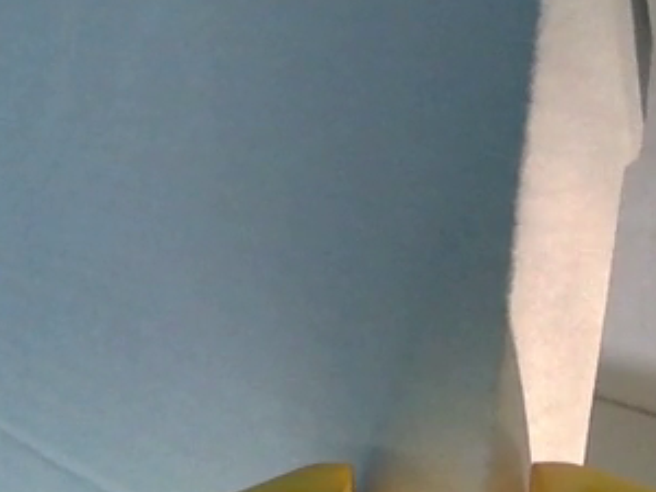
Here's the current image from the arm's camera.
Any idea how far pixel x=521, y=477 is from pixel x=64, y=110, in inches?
around 3.4 in
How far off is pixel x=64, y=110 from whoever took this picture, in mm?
around 132 mm
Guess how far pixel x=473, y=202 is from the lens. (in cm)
around 8.5 cm
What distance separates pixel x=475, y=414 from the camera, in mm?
around 86 mm
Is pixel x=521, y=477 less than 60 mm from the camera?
no
